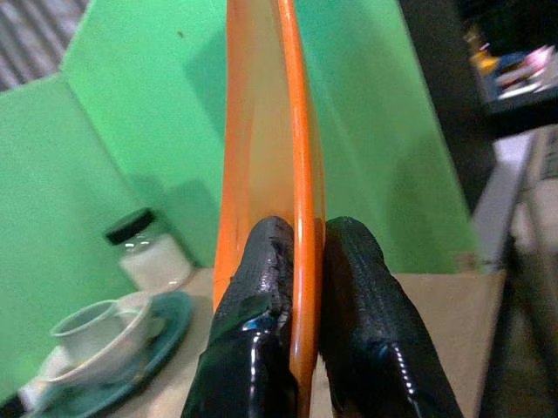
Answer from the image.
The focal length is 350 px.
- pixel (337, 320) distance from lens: 0.063 m.
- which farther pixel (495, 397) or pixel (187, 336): Pixel (187, 336).
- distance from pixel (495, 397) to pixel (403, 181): 0.182 m.
